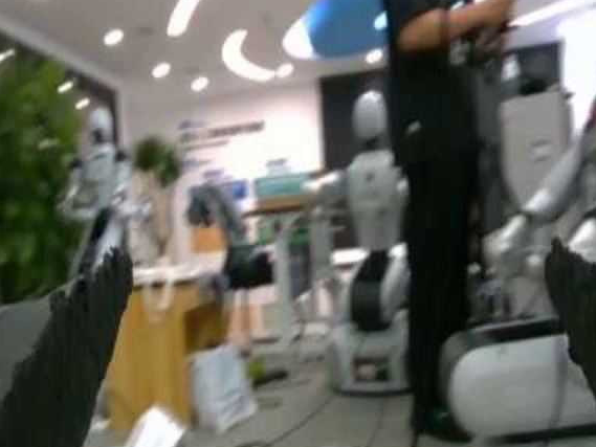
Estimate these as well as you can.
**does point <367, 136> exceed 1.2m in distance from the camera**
Yes.

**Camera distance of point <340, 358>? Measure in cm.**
241.1cm.

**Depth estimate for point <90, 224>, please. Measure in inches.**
151.5in.

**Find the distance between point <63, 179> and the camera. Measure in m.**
3.809m.

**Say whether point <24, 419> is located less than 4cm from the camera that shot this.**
No.

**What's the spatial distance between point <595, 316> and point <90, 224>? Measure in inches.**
160.6in.

